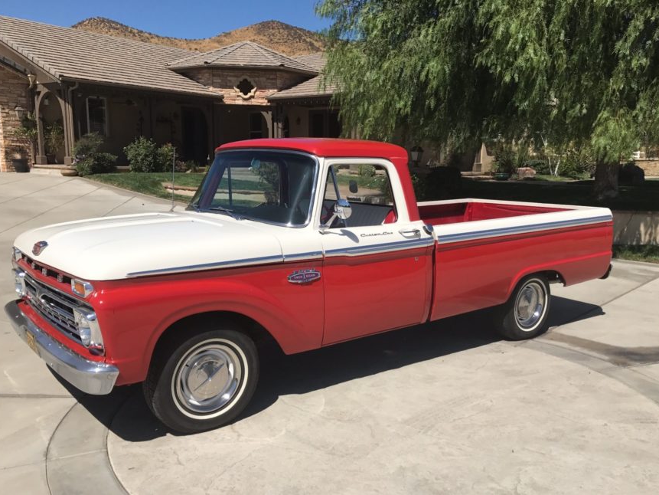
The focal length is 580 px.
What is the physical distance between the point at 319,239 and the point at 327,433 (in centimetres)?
136

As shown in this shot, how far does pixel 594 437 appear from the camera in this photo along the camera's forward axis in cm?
396

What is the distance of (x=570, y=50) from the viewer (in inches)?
379

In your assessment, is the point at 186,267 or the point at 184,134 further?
the point at 184,134

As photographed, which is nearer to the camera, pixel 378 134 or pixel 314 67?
pixel 378 134

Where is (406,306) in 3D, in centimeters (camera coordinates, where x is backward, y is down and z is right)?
(-476, 49, 63)

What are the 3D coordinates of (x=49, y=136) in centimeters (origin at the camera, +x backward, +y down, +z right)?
(-2064, -401, -1008)

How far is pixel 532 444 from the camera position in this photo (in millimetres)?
3850

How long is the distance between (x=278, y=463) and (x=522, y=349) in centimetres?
315

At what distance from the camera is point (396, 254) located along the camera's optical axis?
462 centimetres

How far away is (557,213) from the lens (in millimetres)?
5960

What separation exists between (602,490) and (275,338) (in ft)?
7.34

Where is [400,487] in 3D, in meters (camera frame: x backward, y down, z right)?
(-3.35, 1.39, 0.41)

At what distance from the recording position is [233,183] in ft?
15.9

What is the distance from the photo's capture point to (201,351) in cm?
387

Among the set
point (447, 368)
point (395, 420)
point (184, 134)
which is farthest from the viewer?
point (184, 134)

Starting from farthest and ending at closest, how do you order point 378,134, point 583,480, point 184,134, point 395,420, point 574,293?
1. point 184,134
2. point 378,134
3. point 574,293
4. point 395,420
5. point 583,480

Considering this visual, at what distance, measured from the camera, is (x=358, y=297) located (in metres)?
4.44

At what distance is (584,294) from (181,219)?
5837 millimetres

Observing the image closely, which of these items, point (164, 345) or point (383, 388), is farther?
point (383, 388)

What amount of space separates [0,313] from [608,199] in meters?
11.8

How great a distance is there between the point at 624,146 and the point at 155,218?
7.76 metres

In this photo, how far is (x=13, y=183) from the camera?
16.9 m
